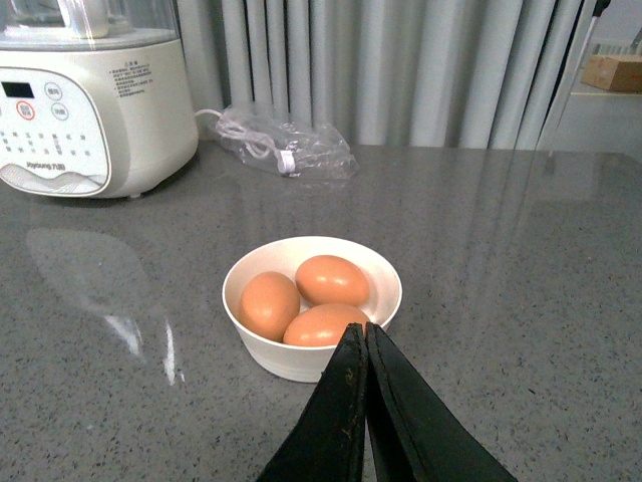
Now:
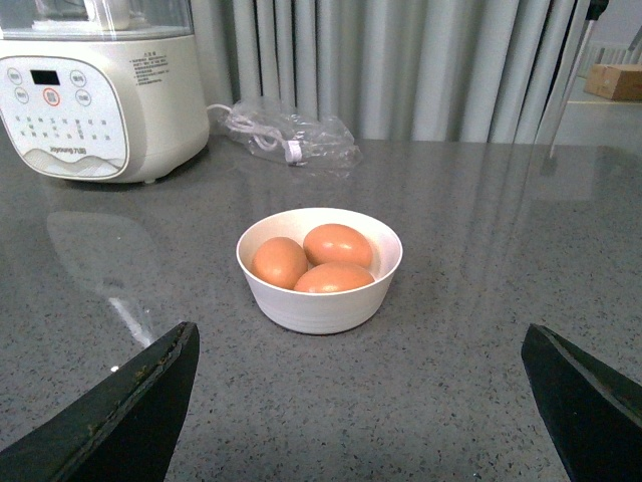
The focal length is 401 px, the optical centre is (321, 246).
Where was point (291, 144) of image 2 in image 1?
[284, 154]
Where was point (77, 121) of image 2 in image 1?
[54, 135]
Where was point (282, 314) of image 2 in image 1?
[272, 364]
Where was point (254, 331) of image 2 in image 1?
[242, 378]
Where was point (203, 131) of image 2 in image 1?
[191, 140]
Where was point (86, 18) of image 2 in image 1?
[62, 24]
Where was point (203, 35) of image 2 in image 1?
[190, 36]
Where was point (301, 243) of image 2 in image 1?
[292, 277]
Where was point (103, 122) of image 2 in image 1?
[82, 136]
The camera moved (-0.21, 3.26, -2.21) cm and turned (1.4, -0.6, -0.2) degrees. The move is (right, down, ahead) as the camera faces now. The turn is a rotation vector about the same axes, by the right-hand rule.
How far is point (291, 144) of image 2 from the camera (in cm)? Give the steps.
In image 1: (284, 154)
Lens distortion: small
Without the rotation = (284, 154) rotated by (-1.4, 0.6, 0.2) degrees = (289, 164)
Parallax in y = 164 - 144 = 20 px
Pixels from centre = 164 - 246 = -82 px
Depth = (focal length * move down - pixels from centre * move ahead) / parallax = (401 * 3.26 - (-82) * (-2.21)) / 20 = (1307.26 - 181.22) / 20 = 1126.04 / 20 = 56.3 cm
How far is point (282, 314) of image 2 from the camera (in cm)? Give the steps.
In image 1: (272, 364)
Lens distortion: small
Without the rotation = (272, 364) rotated by (-1.4, 0.6, 0.2) degrees = (275, 374)
Parallax in y = 374 - 314 = 60 px
Pixels from centre = 374 - 246 = 128 px
Depth = (focal length * move down - pixels from centre * move ahead) / parallax = (401 * 3.26 - 128 * (-2.21)) / 60 = (1307.26 - (-282.88)) / 60 = 1590.14 / 60 = 26.5 cm
